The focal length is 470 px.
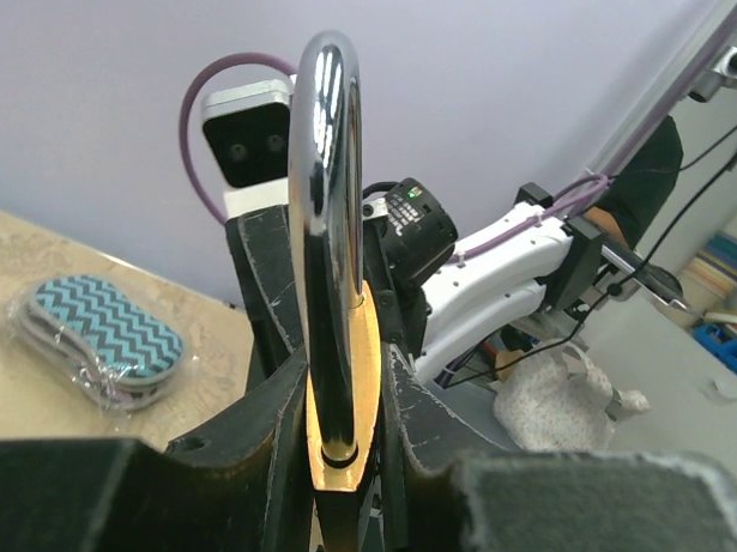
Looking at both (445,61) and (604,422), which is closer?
(445,61)

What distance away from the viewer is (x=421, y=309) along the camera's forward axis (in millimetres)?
356

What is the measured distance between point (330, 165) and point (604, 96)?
2.256ft

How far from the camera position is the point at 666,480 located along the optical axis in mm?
32

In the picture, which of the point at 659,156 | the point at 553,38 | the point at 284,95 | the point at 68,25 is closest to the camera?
the point at 284,95

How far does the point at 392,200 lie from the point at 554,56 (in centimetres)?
43.7

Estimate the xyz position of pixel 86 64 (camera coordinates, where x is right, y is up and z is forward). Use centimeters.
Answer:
(-33.3, 25.1, 55.4)

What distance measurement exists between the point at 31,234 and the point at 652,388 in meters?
2.670

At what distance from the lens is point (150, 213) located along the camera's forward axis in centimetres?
64.6

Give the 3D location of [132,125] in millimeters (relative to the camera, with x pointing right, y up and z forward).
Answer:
(-297, 190, 590)

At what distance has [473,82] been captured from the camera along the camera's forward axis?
60.5 cm

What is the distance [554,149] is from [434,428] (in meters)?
0.666

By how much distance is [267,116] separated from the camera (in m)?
0.215

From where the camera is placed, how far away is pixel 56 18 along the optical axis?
53.1 cm

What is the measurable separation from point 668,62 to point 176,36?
25.03 inches

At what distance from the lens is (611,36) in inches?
23.38

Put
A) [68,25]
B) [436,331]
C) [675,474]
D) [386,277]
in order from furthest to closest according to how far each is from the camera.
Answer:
[68,25], [436,331], [386,277], [675,474]

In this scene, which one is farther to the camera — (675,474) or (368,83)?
(368,83)

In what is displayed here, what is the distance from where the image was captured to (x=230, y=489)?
0.052 meters

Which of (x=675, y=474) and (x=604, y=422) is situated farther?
(x=604, y=422)

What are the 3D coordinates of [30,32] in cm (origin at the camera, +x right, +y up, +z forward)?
(-38.4, 27.6, 53.4)

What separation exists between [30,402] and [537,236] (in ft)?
1.550

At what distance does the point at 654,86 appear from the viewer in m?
0.617
